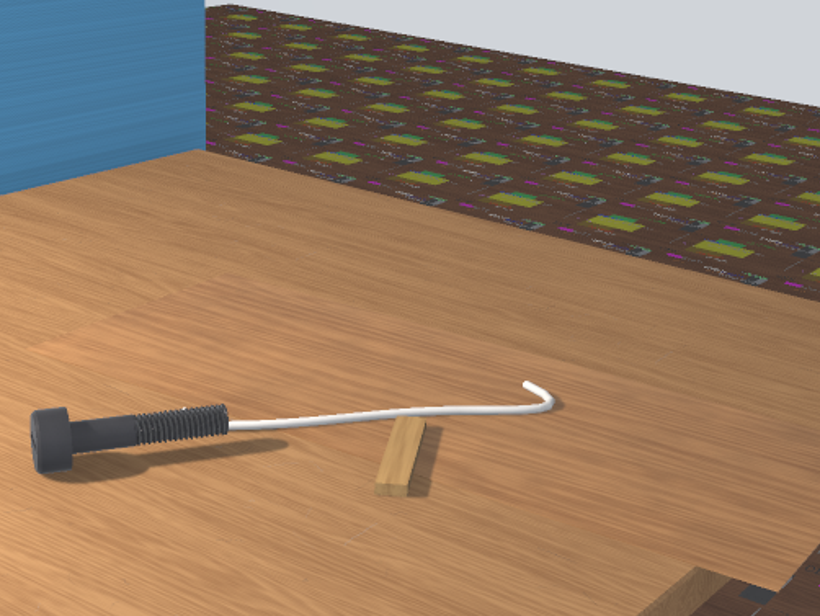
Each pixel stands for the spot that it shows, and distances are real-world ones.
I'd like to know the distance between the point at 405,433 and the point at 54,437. 213 millimeters
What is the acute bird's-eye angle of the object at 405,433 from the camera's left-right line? 83°
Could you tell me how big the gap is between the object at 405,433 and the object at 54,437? 97 millimeters
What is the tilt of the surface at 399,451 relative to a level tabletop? 0°
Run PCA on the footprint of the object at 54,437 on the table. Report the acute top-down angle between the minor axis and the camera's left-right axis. 69°
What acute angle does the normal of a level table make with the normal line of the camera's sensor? 70°
